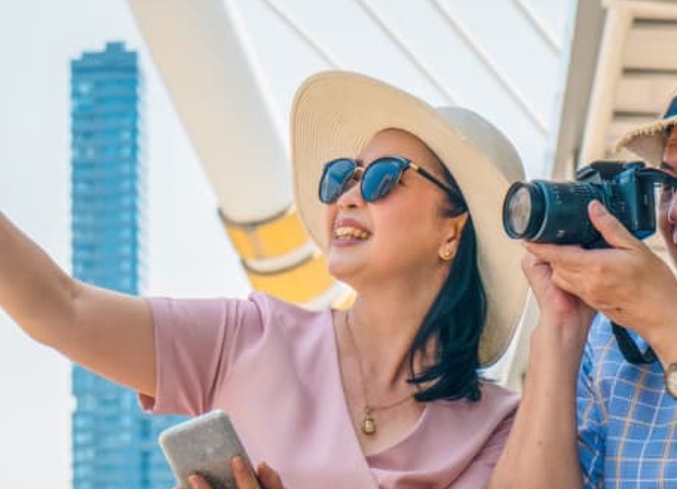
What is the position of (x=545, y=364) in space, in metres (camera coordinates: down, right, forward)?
(0.17, 0.28, 3.14)

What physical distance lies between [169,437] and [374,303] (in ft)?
2.49

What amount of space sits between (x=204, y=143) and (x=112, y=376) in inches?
286

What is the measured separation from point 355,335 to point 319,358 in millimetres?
93

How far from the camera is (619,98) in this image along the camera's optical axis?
10.2m

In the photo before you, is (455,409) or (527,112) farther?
(527,112)

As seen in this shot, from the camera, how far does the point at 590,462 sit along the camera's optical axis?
3236mm

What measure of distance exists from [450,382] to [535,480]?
0.32 metres

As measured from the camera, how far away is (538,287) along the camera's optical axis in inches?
126

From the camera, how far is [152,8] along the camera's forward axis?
9.62m

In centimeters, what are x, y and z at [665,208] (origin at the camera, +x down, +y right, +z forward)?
(-5, 46, 322)

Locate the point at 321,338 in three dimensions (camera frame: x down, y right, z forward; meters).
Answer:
(0.14, -0.03, 3.43)

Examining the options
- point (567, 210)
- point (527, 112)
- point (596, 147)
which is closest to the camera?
point (567, 210)

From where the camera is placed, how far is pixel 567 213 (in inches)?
122

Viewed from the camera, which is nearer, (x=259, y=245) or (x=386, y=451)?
(x=386, y=451)

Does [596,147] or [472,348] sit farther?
[596,147]

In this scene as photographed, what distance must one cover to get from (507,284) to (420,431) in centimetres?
35

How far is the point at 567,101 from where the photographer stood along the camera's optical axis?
906 centimetres

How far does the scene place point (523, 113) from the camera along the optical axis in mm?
11716

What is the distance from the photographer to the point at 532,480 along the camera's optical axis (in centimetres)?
311

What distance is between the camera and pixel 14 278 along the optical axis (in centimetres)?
312

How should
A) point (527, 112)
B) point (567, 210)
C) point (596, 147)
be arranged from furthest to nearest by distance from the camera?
point (527, 112) > point (596, 147) > point (567, 210)

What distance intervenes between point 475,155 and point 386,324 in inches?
11.5
